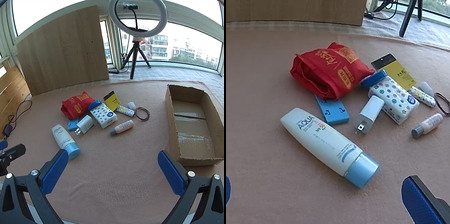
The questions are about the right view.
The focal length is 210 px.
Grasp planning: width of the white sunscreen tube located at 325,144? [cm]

4.4 cm.

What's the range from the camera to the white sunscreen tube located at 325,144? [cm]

25.8 cm.

